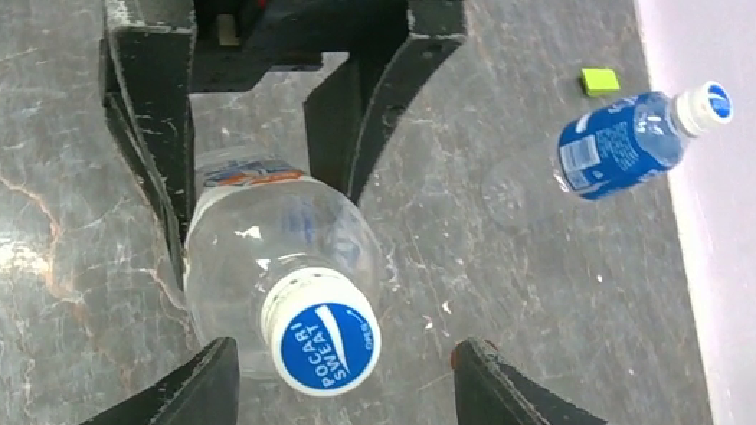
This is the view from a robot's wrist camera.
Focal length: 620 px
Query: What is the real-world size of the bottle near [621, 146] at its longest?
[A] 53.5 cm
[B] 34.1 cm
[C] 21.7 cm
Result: C
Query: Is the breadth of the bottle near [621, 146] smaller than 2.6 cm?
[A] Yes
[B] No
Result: B
